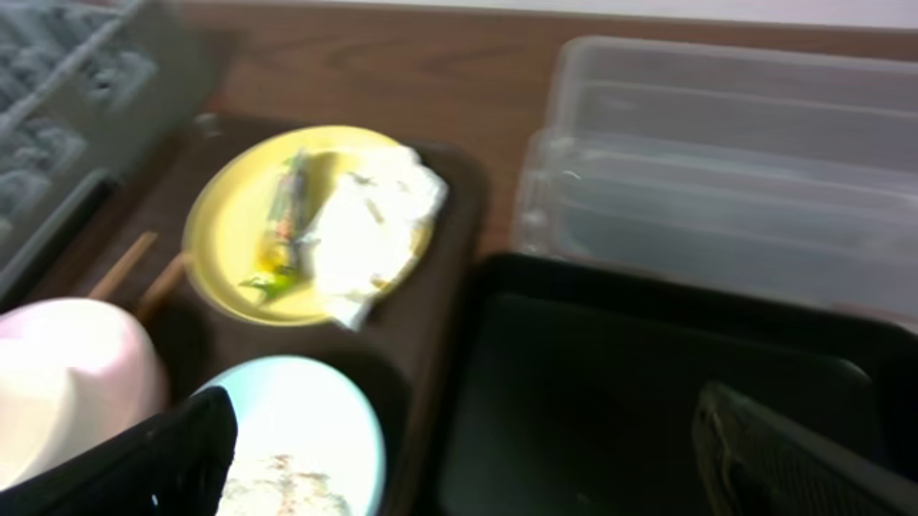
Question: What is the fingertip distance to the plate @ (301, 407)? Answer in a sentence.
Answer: The straight-line distance between the gripper tips and the plate @ (301, 407) is 22.1 cm.

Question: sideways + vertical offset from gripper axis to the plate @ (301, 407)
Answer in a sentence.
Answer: The in-plane displacement from the gripper axis to the plate @ (301, 407) amounts to 9.5 cm left and 13.3 cm down.

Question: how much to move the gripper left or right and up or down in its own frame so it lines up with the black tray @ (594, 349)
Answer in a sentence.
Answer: Aligning the claw with the black tray @ (594, 349) in the tool frame takes 9.2 cm right and 11.3 cm down.

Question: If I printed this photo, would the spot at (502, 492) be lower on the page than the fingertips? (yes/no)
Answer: Yes.

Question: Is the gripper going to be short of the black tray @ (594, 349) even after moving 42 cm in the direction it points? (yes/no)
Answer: no

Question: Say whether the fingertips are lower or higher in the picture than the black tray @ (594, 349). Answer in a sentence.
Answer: In the picture, the fingertips appear lower than the black tray @ (594, 349).

